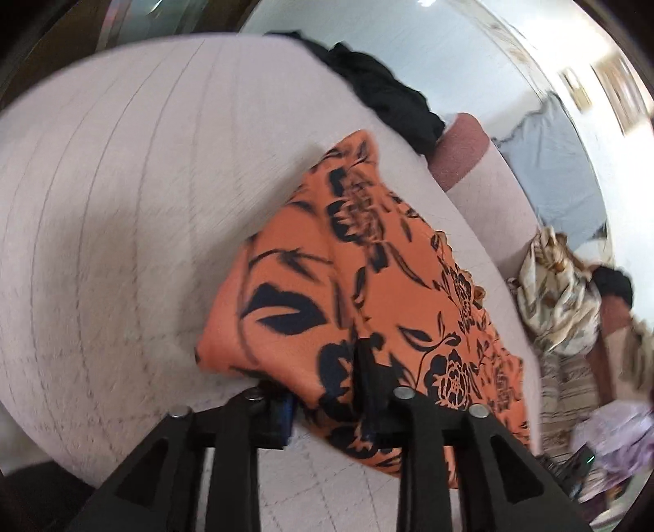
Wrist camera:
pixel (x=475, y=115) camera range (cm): 61.4
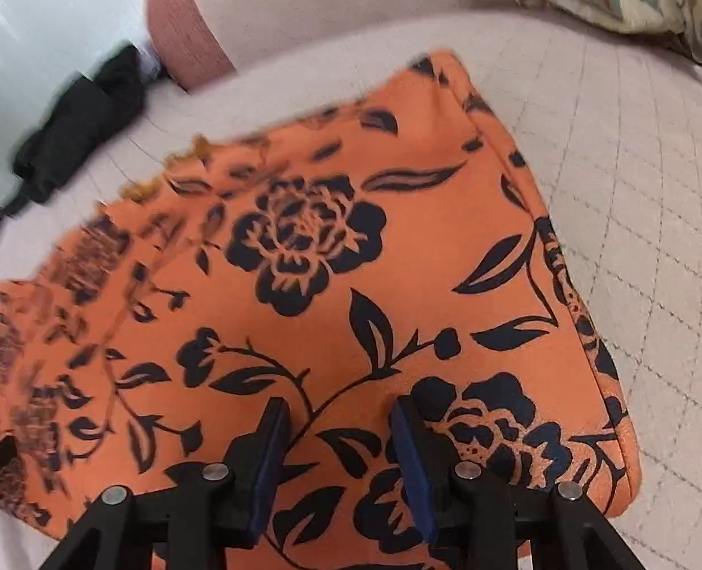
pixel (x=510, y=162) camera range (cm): 15.1
